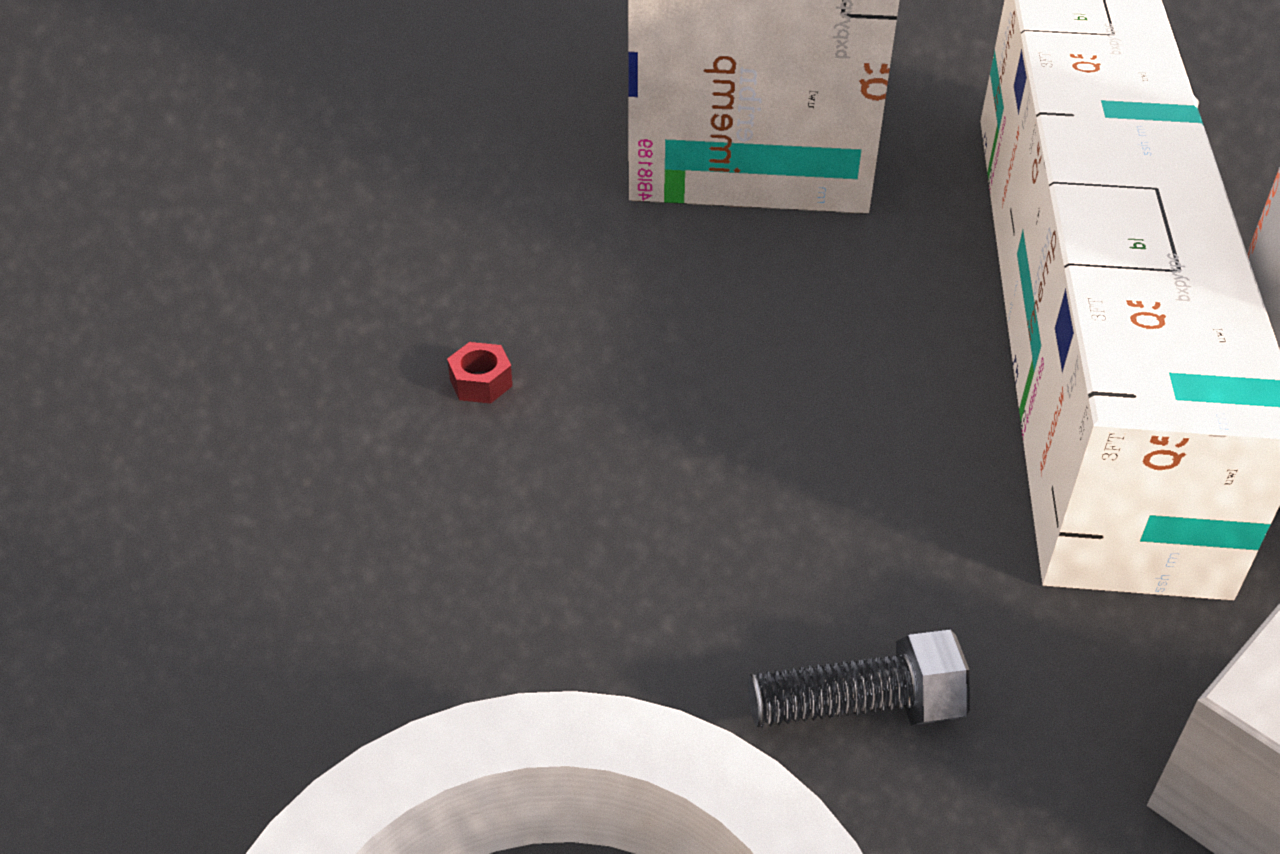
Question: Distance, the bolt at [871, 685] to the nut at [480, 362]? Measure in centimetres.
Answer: It comes to 12.4 cm.

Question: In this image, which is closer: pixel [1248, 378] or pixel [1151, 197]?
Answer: Pixel [1248, 378], I think.

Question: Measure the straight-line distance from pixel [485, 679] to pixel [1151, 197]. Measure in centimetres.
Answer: roughly 17.2 cm

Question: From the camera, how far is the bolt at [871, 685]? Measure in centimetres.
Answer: 25.5 cm, roughly.

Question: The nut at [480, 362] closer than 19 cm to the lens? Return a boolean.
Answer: False

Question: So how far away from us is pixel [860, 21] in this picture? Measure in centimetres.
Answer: Maybe 33.6 cm.

